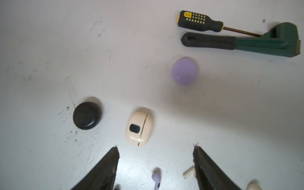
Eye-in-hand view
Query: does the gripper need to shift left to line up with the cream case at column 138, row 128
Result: Yes.
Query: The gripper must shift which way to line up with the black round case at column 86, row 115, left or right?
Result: Left.
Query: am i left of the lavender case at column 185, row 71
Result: Yes.
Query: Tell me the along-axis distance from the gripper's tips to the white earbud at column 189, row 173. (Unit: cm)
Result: 4.7 cm.
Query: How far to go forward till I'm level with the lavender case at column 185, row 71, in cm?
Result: 13.5 cm.
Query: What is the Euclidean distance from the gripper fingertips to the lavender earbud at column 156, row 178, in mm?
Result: 128 mm.
